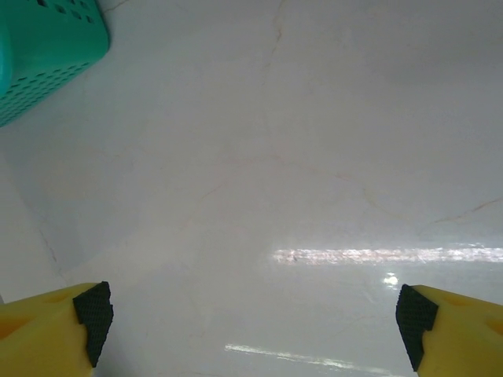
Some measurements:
[request] how far to the basket located at (51, 38) from the fingertips
[centimetres] Digits only.
[reply] 20.7
